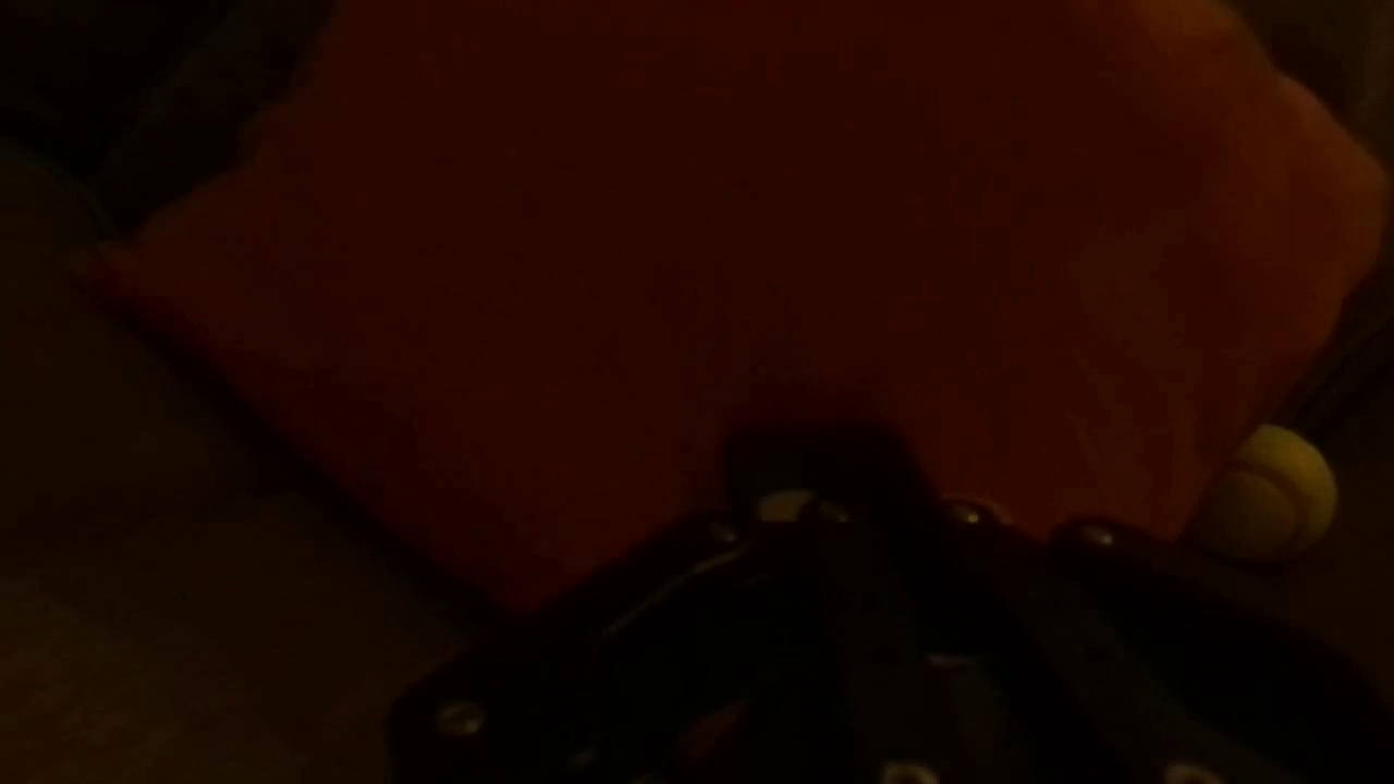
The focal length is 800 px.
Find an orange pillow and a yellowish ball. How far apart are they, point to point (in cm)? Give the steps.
Orange pillow: at (698, 261), depth ≈ 27.2 cm
Yellowish ball: at (1269, 495), depth ≈ 34.6 cm
Difference across the image ≈ 26.2 cm
Depth difference = 34.6 - 27.2 = 7.4 cm
Distance = √(difference across the image² + depth difference²) = √(26.2² + 7.4²) = 27.2 cm
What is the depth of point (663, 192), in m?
0.272
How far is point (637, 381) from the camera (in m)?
0.278
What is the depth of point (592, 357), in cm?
27.9
